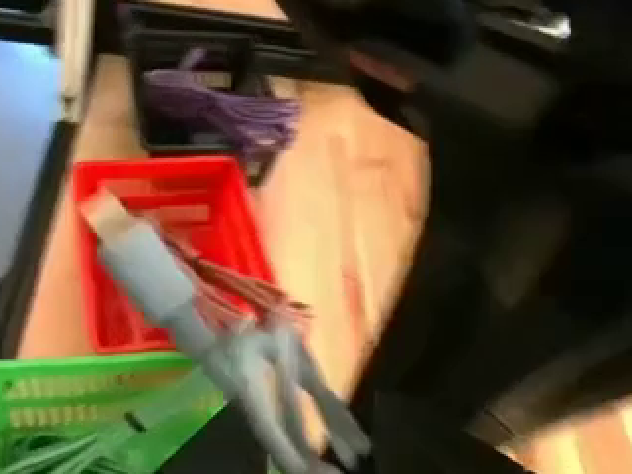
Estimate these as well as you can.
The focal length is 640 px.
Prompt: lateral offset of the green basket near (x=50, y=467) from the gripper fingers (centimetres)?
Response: 12 centimetres to the left

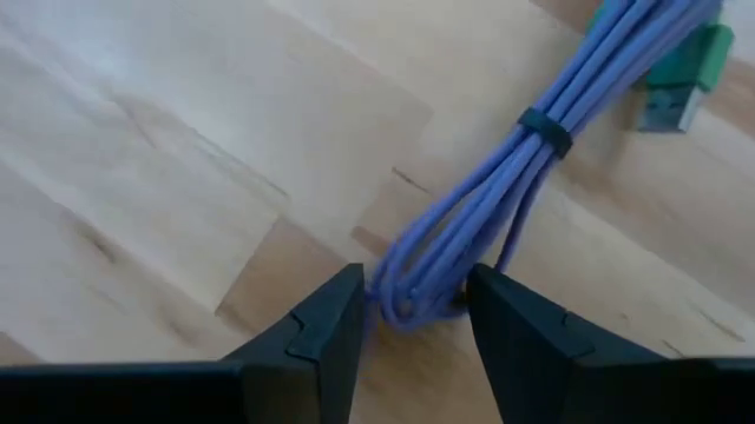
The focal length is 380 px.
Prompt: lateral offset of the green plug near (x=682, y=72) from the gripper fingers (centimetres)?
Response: 7 centimetres to the right

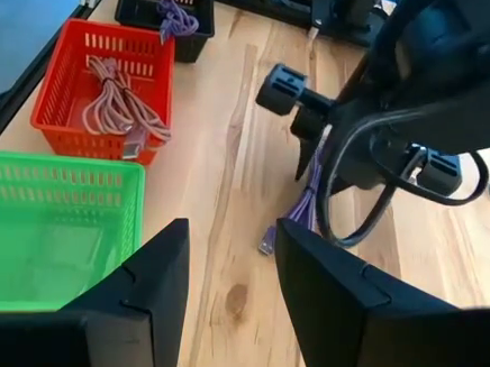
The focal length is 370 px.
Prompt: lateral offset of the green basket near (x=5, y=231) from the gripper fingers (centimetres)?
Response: 17 centimetres to the left

